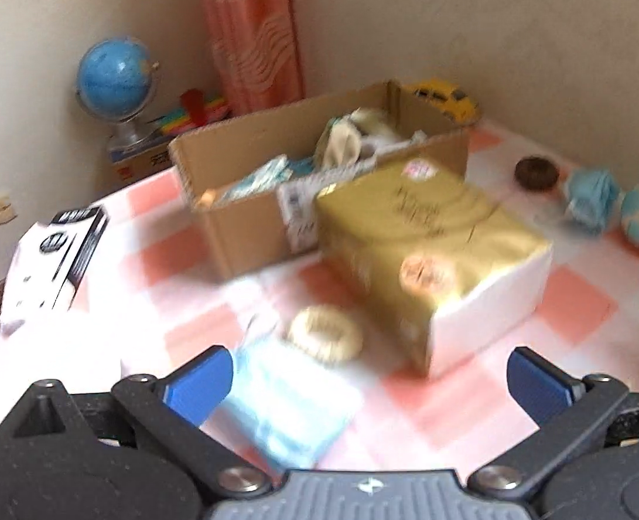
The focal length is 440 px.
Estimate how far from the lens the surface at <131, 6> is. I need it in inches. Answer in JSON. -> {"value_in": 38.0}
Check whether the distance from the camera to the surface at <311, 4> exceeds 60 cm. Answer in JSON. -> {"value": true}
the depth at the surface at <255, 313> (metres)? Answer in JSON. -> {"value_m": 0.301}
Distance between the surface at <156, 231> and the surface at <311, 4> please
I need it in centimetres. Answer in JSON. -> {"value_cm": 59.7}
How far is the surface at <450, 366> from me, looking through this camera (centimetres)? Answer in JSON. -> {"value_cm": 23.9}
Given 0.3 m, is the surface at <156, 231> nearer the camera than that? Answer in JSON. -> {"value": false}
